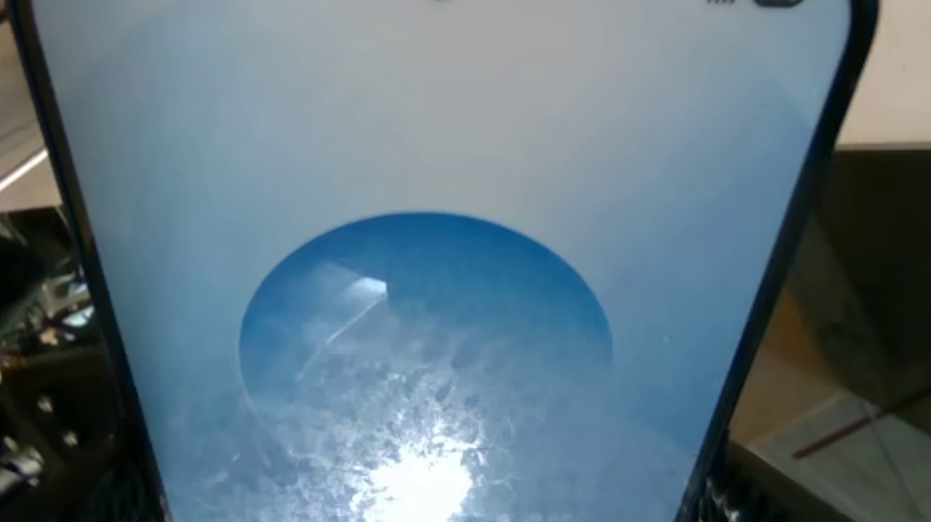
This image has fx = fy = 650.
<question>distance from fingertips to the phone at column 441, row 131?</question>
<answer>5.4 centimetres</answer>
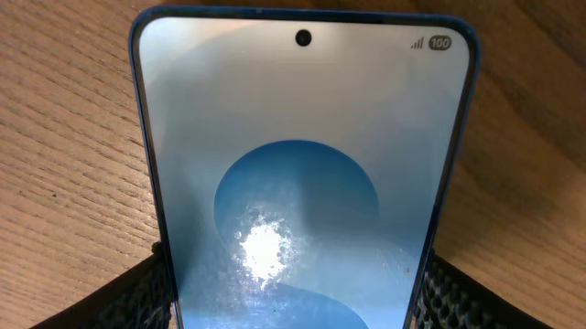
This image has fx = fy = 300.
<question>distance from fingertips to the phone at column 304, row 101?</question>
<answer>5.6 centimetres</answer>
